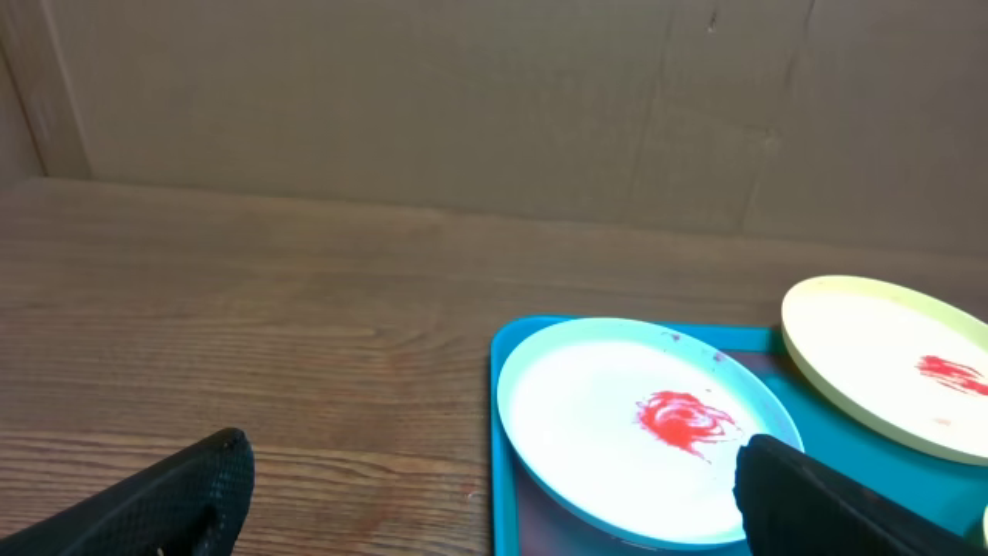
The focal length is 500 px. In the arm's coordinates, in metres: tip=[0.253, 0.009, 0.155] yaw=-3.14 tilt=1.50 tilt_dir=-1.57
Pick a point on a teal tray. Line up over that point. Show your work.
Teal tray: pixel (937, 487)
Going straight down, the gripper lands: below the picture
Offset right in the picture: about 0.285 m
Offset up in the picture: about 0.135 m
Picture right, in the arm's axes = (cos(yaw), sin(yaw)) = (cos(-3.14), sin(-3.14)) = (-1.000, -0.002)
Picture up, in the arm's axes = (-sin(yaw), cos(yaw)) = (0.002, -1.000)
Move = offset right * picture right + offset up * picture up = 0.285 * (-1.000, -0.002) + 0.135 * (0.002, -1.000) = (-0.285, -0.136) m
Target = tip + move = (0.253, 0.009) + (-0.285, -0.136) = (-0.032, -0.127) m
Length of the move = sqrt((-0.285)^2 + (-0.136)^2) = 0.316 m
Lined up before the move (within 0.02 m)? 0.316 >= 0.02, so no
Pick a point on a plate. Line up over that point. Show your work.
Plate: pixel (633, 408)
Going straight down, the gripper lands: below the picture
Offset right in the picture: about 0.107 m
Offset up in the picture: about 0.185 m
Picture right, in the arm's axes = (cos(yaw), sin(yaw)) = (cos(-3.14), sin(-3.14)) = (-1.000, -0.002)
Picture up, in the arm's axes = (-sin(yaw), cos(yaw)) = (0.002, -1.000)
Move = offset right * picture right + offset up * picture up = 0.107 * (-1.000, -0.002) + 0.185 * (0.002, -1.000) = (-0.107, -0.185) m
Target = tip + move = (0.253, 0.009) + (-0.107, -0.185) = (0.146, -0.176) m
Length of the move = sqrt((-0.107)^2 + (-0.185)^2) = 0.214 m
Lined up before the move (within 0.02 m)? 0.214 >= 0.02, so no
